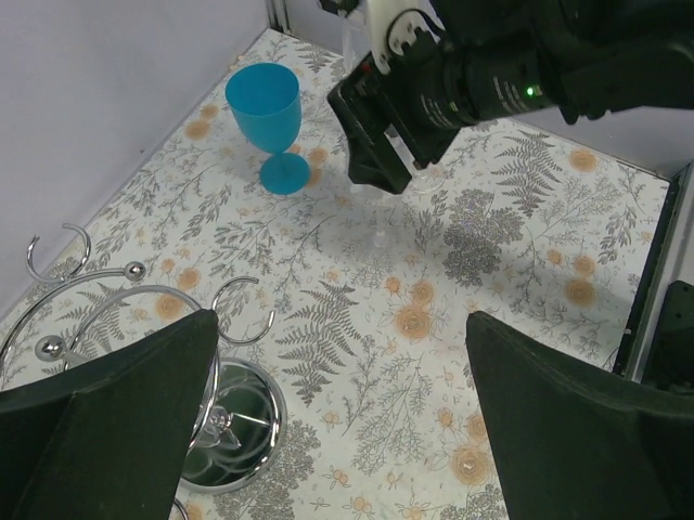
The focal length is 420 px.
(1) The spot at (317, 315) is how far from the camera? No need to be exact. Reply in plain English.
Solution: It's about 0.54 m away.
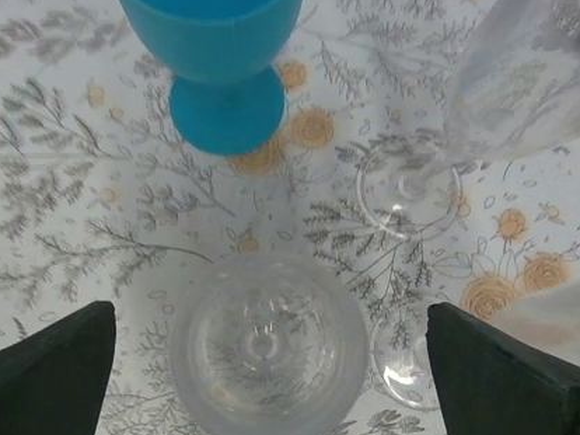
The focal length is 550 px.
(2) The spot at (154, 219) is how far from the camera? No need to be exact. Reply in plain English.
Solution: It's about 0.34 m away.
